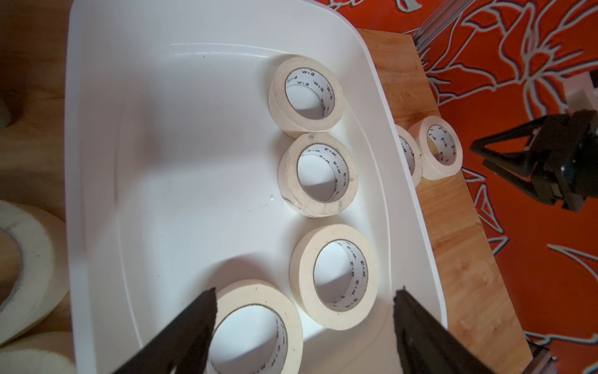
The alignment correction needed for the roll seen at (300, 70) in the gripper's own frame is 0.002 m left and 0.085 m up.
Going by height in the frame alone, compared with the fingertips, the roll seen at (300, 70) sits higher.
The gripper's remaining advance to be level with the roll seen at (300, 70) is 0.299 m.
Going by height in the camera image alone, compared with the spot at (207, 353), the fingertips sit higher.
